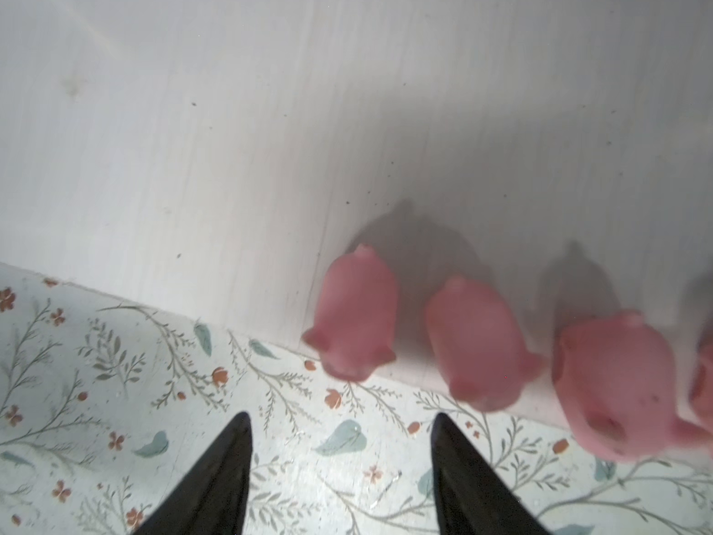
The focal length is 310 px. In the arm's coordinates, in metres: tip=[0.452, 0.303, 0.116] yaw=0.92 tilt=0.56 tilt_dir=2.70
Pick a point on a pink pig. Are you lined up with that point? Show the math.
Pink pig: pixel (350, 336)
Where the gripper would land: (349, 386)
Offset right in the image ≈ 0.003 m
Offset up in the image ≈ 0.024 m
Image right, in the arm's axes = (cos(yaw), sin(yaw)) = (cos(0.92), sin(0.92)) = (0.606, 0.796)
Image up, in the arm's axes = (-sin(yaw), cos(yaw)) = (-0.796, 0.606)
Move = offset right × image right + offset up × image up = 0.003 × (0.606, 0.796) + 0.024 × (-0.796, 0.606) = (-0.017, 0.017) m
Target = tip + move = (0.452, 0.303) + (-0.017, 0.017) = (0.435, 0.320) m
Length of the move = √((-0.017)² + 0.017²) = 0.024 m
Lined up (within 0.02 m)? 0.024 ≥ 0.02, so no
